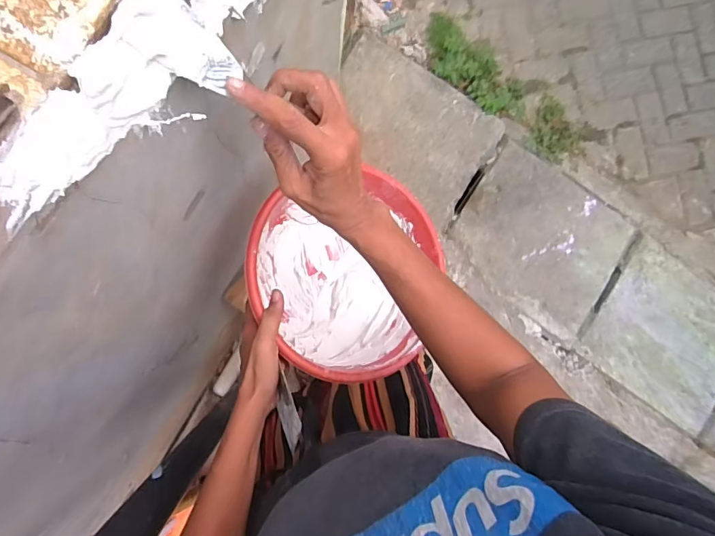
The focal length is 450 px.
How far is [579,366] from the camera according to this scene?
1.486 metres

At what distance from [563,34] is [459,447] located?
5.385 ft

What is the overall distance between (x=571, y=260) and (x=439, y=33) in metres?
0.873

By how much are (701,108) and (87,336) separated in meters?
1.986

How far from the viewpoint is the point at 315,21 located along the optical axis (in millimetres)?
453

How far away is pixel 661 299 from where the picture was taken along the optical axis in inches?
60.05

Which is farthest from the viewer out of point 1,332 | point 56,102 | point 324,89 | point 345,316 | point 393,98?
point 393,98

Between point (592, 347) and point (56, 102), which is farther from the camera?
point (592, 347)

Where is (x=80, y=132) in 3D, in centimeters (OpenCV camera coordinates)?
(-14.2, -7.0, 23.1)

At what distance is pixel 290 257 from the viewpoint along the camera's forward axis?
1.923ft

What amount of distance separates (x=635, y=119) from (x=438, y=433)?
57.39 inches

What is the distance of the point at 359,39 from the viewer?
4.645 ft

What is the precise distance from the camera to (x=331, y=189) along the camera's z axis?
0.340m

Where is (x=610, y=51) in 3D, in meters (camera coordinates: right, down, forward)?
(0.855, -0.733, 1.540)

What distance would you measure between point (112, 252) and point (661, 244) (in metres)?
1.705

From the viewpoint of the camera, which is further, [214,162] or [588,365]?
[588,365]

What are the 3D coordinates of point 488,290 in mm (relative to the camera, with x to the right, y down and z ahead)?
(415, 72, 1441)

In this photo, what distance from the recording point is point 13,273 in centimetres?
23.2

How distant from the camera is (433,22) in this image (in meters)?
1.518

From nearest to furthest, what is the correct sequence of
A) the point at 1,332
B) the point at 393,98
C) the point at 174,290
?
the point at 1,332 → the point at 174,290 → the point at 393,98

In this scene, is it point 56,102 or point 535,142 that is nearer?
point 56,102

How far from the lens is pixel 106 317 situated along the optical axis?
1.216 feet

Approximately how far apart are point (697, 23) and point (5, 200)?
6.632ft
